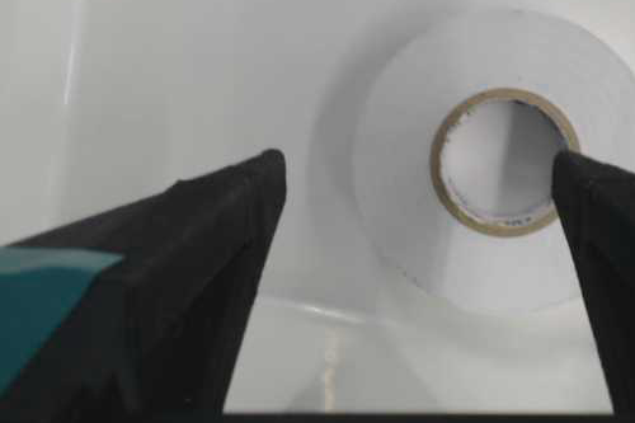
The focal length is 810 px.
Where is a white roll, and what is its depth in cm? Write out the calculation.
Location: (498, 259)
Endpoints: (410, 280), (586, 32)
Size in the image = sqrt((586 - 410)**2 + (280 - 32)**2) = 304 px
Actual size ~ 7.5 cm
Distance from the camera = focal length * actual size / size in the image = 810 * 7.5 / 304 = 20.0 cm
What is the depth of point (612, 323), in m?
0.132
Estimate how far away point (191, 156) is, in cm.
22.5
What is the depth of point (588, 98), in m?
0.201
